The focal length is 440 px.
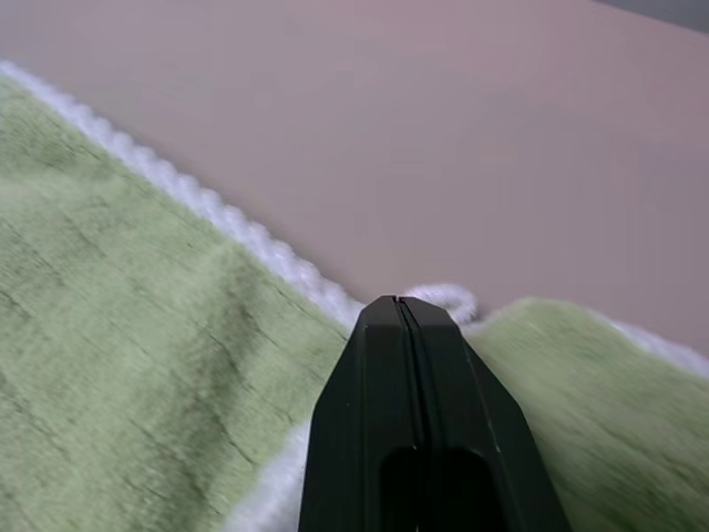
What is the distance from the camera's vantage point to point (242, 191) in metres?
0.134

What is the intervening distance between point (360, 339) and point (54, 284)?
0.280 feet

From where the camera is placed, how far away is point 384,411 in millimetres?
60

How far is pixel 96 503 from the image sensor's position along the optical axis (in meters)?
0.077

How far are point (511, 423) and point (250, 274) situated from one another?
0.069 metres

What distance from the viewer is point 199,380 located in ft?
0.301

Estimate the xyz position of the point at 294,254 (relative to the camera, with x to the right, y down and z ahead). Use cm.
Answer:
(-1.5, -0.3, 11.7)

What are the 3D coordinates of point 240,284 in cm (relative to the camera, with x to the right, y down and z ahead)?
(-2.6, 0.4, 10.5)

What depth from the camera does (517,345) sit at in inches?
3.73

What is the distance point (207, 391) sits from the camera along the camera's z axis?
3.57 inches

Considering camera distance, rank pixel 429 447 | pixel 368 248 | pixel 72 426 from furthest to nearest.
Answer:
pixel 368 248
pixel 72 426
pixel 429 447

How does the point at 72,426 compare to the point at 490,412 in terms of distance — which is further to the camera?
the point at 72,426

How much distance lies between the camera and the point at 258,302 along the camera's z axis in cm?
10.3

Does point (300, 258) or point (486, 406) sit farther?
point (300, 258)

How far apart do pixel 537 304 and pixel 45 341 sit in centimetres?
11.9

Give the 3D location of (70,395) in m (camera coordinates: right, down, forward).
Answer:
(-0.060, 0.028, 0.093)

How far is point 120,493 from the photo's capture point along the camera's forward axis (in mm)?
78

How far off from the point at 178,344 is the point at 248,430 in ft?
0.082

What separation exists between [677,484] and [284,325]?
0.078 meters

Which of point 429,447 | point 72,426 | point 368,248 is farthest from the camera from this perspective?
point 368,248

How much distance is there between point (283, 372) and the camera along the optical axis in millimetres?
92

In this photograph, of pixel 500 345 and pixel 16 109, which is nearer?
pixel 500 345

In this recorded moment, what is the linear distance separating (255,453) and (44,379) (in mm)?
52
